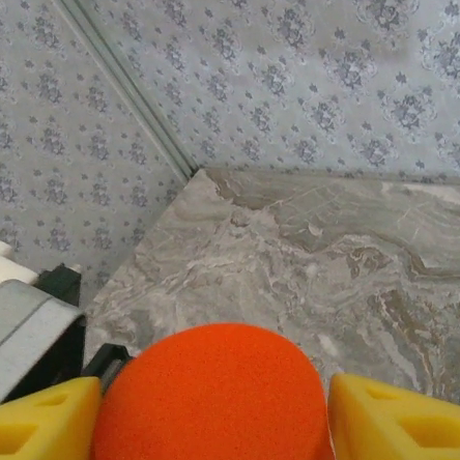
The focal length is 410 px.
| depth at the orange cap | 8 centimeters |
